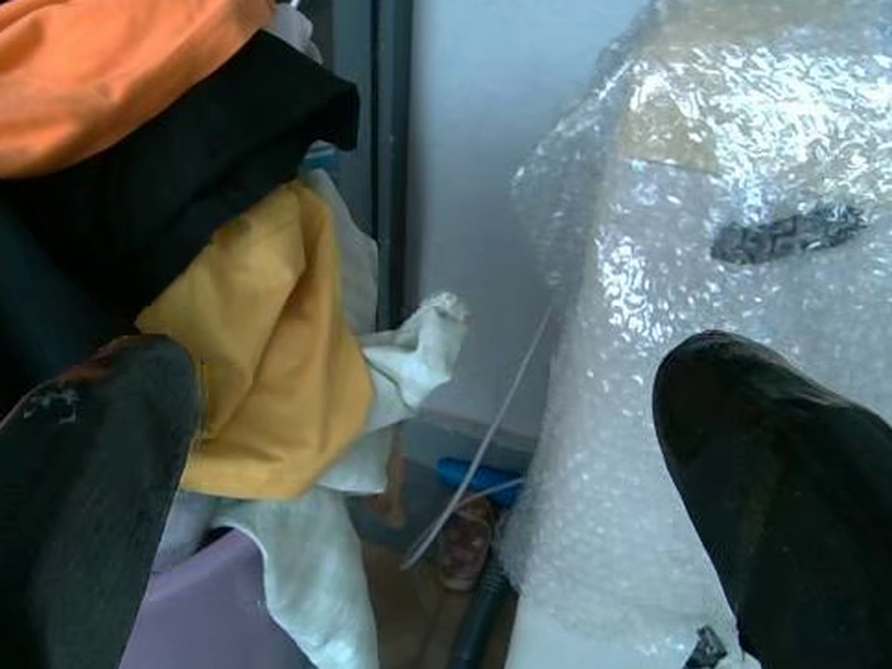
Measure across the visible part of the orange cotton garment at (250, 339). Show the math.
True span ≈ 13.4 cm
Endpoints: (223, 225), (287, 495)
Span in the image = √((287 − 223)² + (495 − 225)²) = 277 px
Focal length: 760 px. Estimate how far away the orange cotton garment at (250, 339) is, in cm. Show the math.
Distance = focal length × true span ÷ span in the image = 760 × 13.4 ÷ 277 = 36.8 cm
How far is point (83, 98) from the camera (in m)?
0.322
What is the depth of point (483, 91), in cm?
85.3
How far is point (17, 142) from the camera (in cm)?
30.5
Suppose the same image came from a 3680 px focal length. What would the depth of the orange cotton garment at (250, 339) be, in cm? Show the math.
Distance = focal length × true span ÷ span in the image = 3680 × 13.4 ÷ 277 = 178.0 cm
